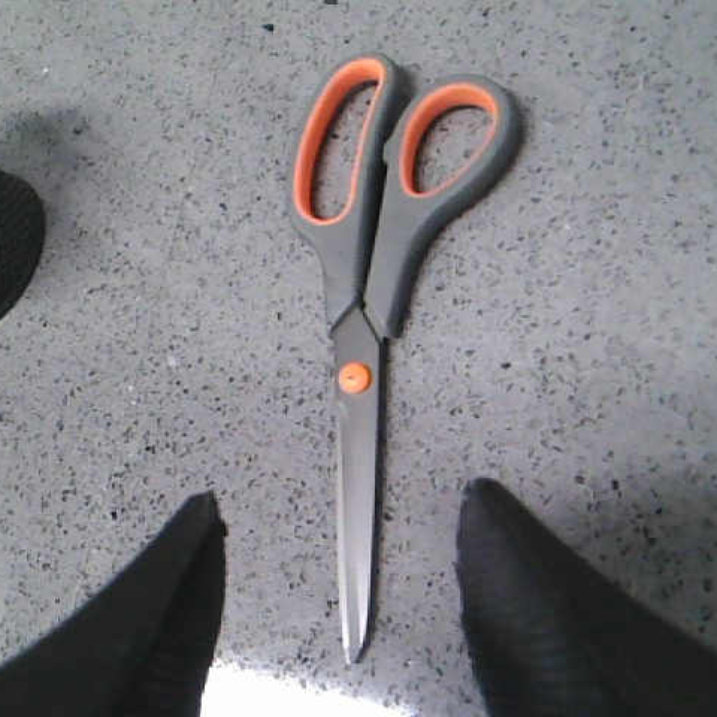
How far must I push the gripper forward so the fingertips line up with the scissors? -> 14.0 centimetres.
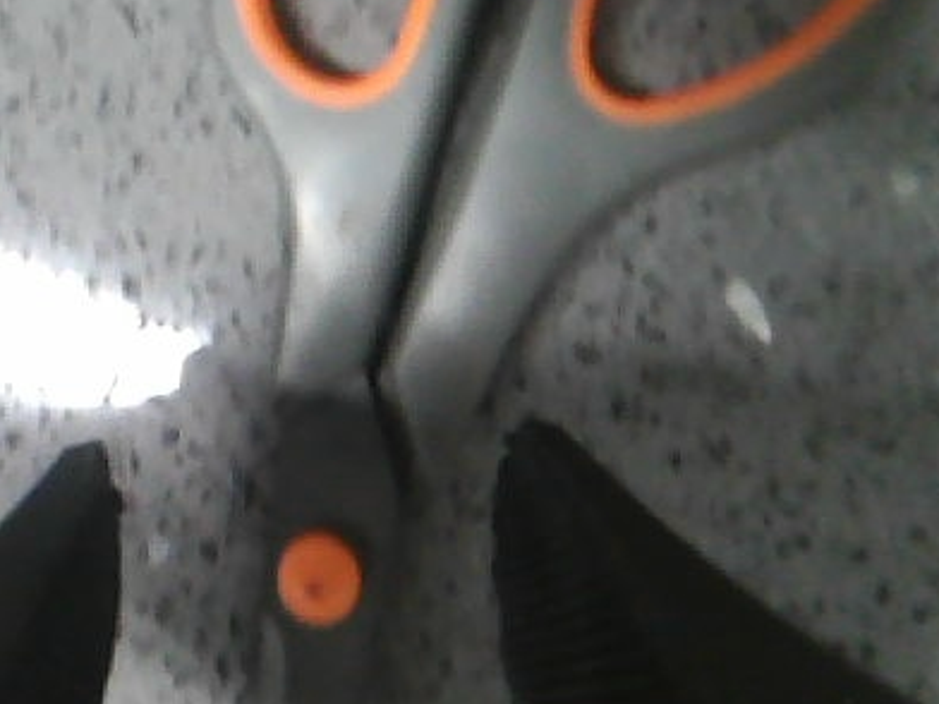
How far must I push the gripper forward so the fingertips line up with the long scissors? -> 2.6 centimetres.
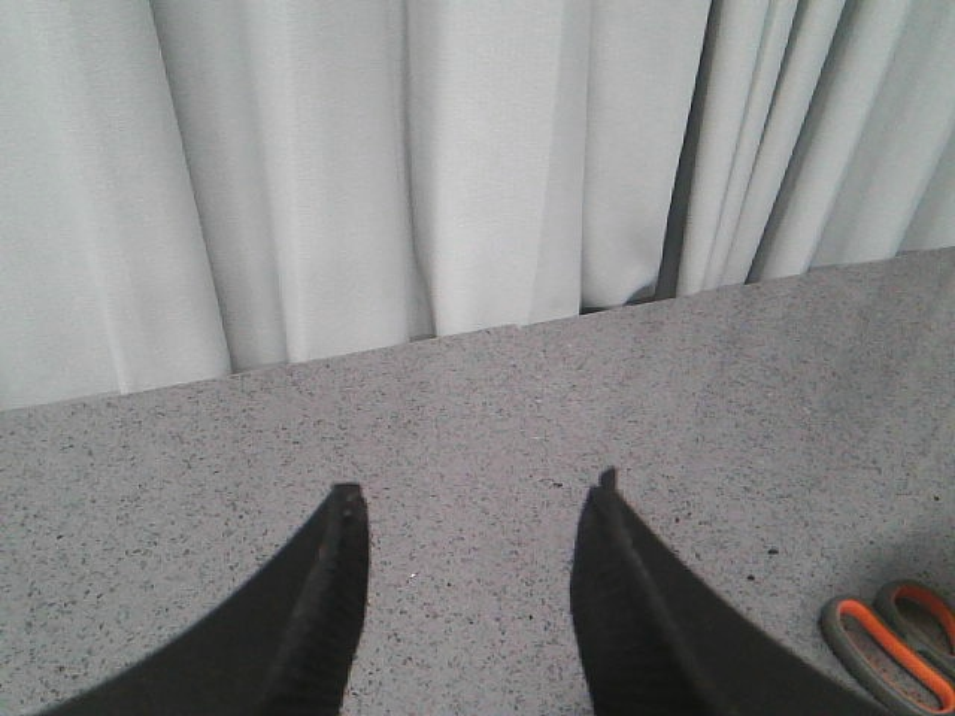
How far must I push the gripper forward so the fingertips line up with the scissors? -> 19.4 centimetres.
